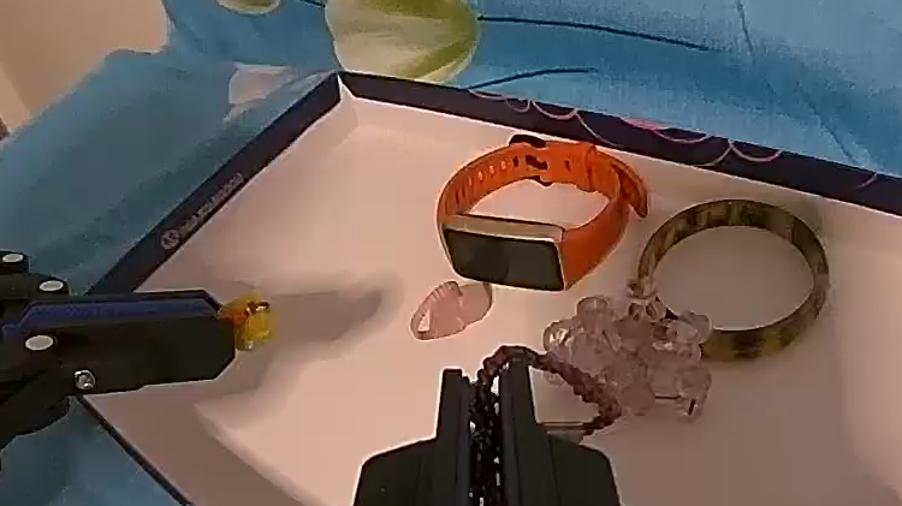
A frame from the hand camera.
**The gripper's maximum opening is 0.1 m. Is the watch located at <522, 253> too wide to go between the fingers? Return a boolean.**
False

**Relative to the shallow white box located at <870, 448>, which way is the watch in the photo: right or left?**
Left.

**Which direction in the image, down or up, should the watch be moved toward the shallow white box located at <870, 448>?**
Down.

